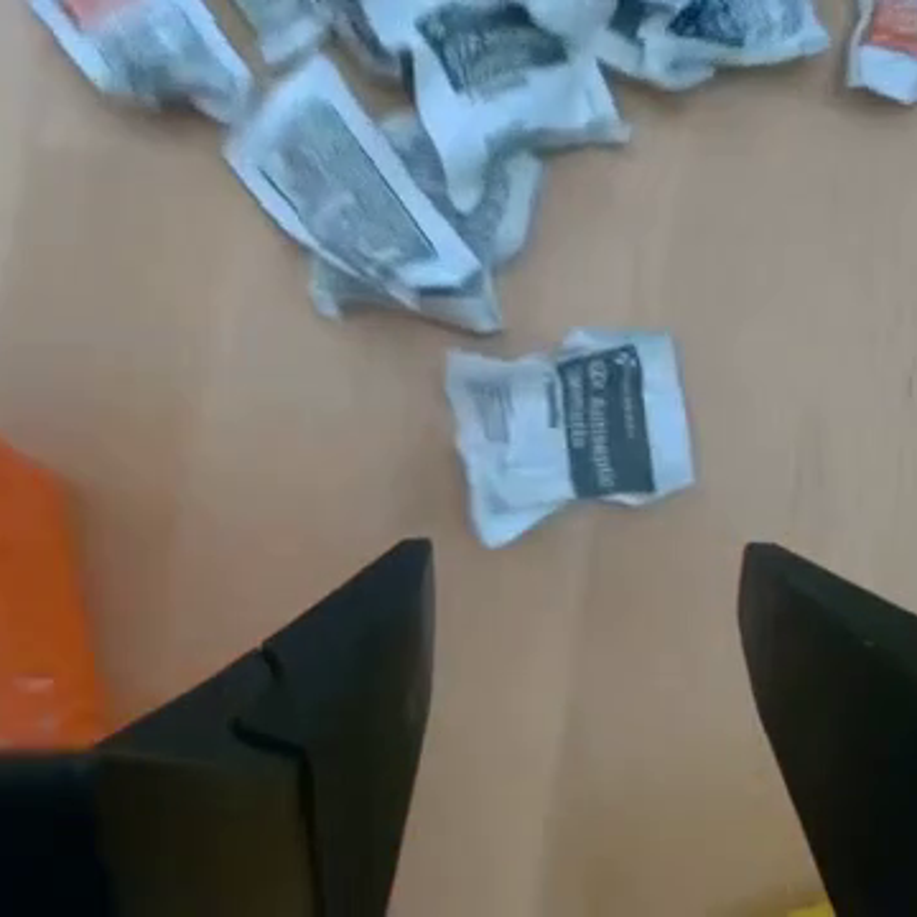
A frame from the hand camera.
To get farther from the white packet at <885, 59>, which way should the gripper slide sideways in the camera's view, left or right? left
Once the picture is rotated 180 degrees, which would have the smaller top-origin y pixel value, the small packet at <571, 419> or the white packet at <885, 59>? the small packet
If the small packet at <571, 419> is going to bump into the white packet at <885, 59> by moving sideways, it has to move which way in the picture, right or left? right
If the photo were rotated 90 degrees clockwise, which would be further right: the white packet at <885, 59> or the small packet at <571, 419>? the white packet
